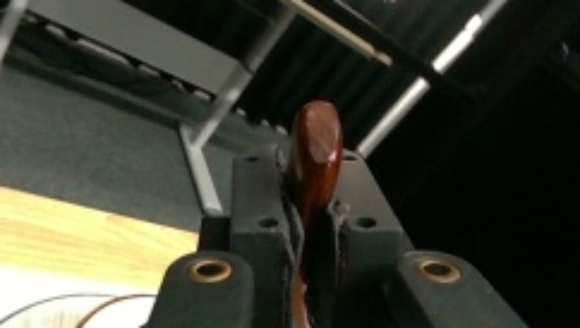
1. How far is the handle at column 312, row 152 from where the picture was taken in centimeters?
About 9 cm
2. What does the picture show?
A dark gripper holds a glossy reddish-brown object, with a pale wood surface, a grey floor and metal frames behind it.
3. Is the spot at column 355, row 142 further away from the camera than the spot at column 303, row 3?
Yes
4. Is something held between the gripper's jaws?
Yes, the jaws are holding something.
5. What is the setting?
Indoors, by a pale wood surface
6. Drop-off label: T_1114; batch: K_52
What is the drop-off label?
T_1114
